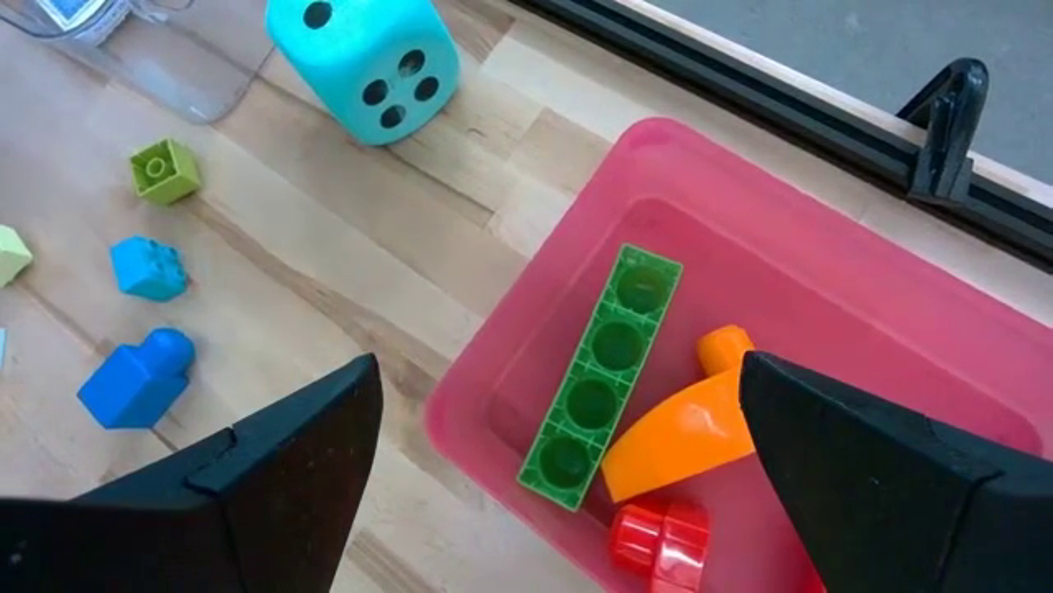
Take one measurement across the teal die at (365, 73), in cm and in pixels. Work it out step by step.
True size ≈ 9.6 cm
Endpoints: (295, 73), (463, 73)
Size in the image = 463 − 295 = 168 px
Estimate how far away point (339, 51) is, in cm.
27.3
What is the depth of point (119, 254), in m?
0.323
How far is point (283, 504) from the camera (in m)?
0.069
